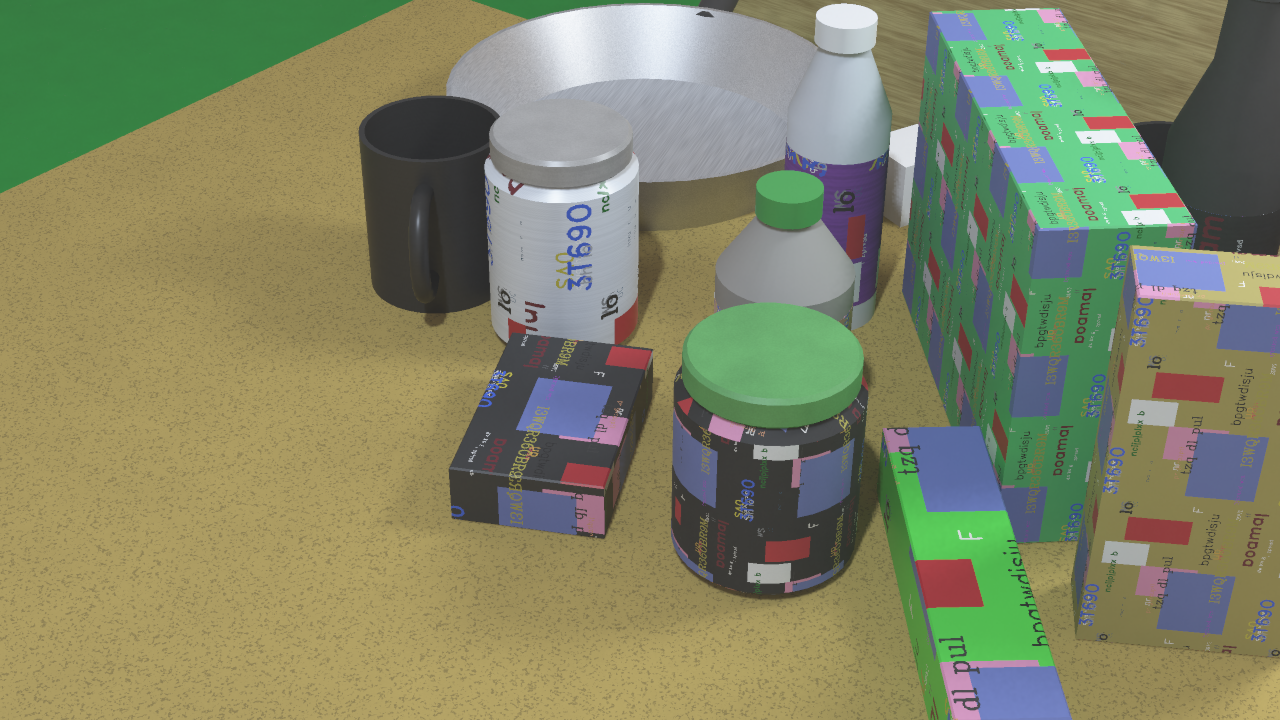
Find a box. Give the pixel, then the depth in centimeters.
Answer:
(1027, 246), 77.9 centimeters

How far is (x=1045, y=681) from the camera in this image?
0.729 meters

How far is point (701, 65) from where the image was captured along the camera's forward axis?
123.1cm

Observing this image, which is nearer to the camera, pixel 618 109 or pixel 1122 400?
pixel 1122 400

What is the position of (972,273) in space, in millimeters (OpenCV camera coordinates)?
(153, -40, 873)

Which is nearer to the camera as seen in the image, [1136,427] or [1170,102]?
[1136,427]

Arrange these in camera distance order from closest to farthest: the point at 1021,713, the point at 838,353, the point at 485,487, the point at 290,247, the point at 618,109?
the point at 1021,713, the point at 838,353, the point at 485,487, the point at 290,247, the point at 618,109

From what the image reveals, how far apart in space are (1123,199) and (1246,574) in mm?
161

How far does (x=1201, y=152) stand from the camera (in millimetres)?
864

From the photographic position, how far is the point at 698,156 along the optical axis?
3.770 ft

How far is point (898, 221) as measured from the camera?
3.569 feet

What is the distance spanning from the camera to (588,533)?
85.6cm

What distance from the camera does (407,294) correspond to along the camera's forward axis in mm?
1007

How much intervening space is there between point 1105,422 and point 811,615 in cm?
15.1

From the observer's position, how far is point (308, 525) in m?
0.864

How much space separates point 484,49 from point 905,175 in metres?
0.287

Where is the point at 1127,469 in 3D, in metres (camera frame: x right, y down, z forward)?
(0.193, 0.043, 0.751)

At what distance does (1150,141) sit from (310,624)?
20.36 inches

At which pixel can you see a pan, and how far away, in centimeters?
[667,88], 122.5 centimeters
